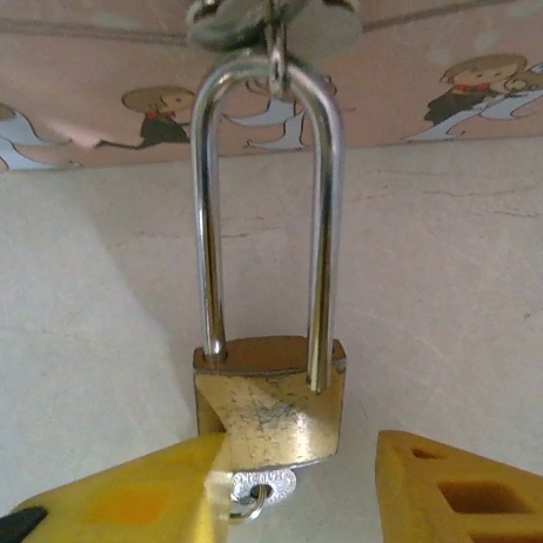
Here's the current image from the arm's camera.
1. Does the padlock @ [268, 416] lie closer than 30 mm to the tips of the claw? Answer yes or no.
Yes.
